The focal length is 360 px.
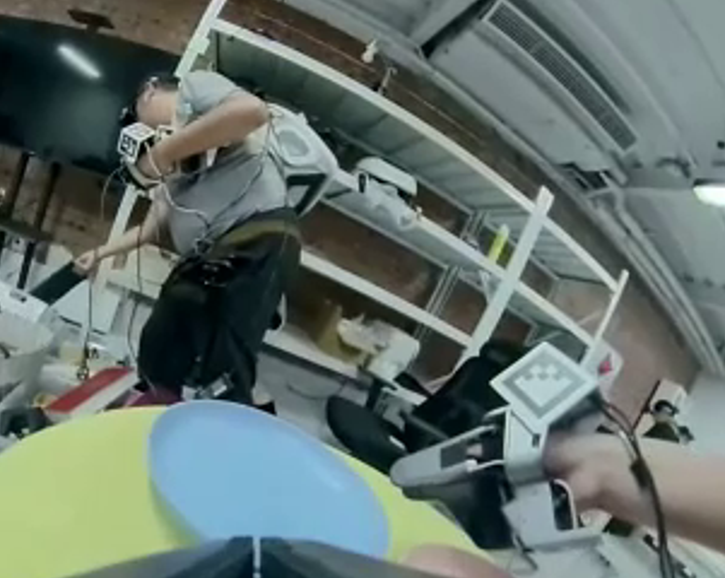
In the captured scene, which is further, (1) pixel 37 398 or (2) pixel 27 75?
(2) pixel 27 75

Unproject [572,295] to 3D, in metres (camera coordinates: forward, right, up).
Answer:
(3.084, 1.773, -0.004)

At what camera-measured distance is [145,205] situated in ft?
6.145

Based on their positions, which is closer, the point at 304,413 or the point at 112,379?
the point at 112,379

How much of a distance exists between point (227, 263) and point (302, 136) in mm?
497

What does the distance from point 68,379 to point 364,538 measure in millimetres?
1242

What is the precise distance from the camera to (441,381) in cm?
259.0

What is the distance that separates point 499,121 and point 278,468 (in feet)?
8.968

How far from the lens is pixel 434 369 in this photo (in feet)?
8.875

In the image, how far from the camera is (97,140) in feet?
4.690

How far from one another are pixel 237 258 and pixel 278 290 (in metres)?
0.145

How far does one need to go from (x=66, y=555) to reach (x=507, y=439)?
1.062ft

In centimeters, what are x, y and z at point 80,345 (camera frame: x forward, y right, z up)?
(123.2, -118.6, -20.5)

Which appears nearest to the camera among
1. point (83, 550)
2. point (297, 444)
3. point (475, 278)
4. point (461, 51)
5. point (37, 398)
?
point (83, 550)

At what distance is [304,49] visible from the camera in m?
2.179

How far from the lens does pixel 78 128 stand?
138.5cm

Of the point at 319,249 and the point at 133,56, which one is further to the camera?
the point at 319,249

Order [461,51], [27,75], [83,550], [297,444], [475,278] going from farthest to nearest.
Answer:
[475,278] → [461,51] → [27,75] → [297,444] → [83,550]

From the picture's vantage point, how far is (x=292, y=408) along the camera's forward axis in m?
2.053

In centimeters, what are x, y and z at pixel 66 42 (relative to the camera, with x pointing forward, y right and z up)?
(130.1, -133.2, 133.5)

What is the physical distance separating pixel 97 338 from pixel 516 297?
248.8cm

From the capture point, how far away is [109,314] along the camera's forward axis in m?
1.821

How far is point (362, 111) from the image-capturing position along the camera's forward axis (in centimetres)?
190.4
